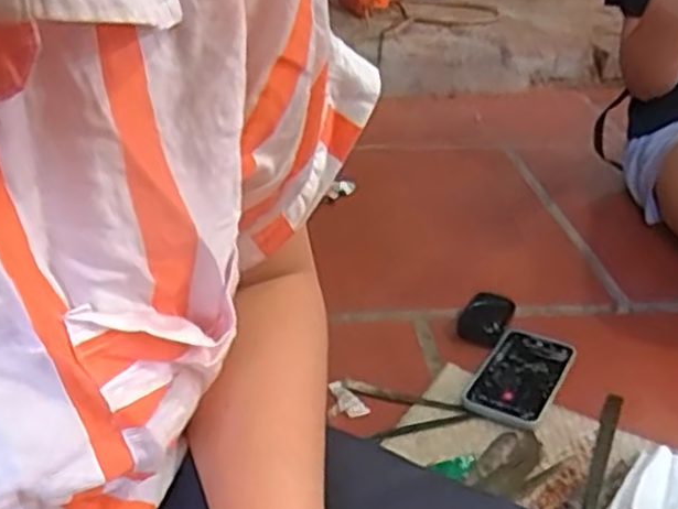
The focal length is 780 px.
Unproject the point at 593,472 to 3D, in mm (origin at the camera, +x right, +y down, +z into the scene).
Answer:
(230, 196, 699)

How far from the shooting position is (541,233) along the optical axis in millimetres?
1111

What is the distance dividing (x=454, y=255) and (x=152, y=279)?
837 mm

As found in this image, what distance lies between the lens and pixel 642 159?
108.1 cm

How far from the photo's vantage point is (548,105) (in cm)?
156.5

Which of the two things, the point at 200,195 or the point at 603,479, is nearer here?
the point at 200,195

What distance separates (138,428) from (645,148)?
977 mm

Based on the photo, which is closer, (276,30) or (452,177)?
(276,30)

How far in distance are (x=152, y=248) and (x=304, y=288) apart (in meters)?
0.161

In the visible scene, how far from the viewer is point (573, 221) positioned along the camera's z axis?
1.134 m

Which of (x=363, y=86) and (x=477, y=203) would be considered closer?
(x=363, y=86)

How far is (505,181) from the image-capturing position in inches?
49.47

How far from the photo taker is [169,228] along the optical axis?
0.826ft

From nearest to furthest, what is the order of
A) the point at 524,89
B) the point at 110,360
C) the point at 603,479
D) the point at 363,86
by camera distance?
the point at 110,360 < the point at 363,86 < the point at 603,479 < the point at 524,89

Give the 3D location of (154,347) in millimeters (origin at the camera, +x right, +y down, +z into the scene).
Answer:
(-62, 31, 262)

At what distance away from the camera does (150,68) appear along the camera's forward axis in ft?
0.805

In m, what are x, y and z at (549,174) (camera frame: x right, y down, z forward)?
(0.336, -0.127, 1.263)

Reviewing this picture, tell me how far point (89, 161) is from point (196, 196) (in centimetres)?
3.9

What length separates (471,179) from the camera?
126.7 cm

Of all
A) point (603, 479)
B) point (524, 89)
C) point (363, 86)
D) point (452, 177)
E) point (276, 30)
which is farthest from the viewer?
point (524, 89)

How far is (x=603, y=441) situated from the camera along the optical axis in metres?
0.733

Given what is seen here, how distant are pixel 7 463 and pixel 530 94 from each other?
1484mm

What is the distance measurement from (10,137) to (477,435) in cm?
60.7
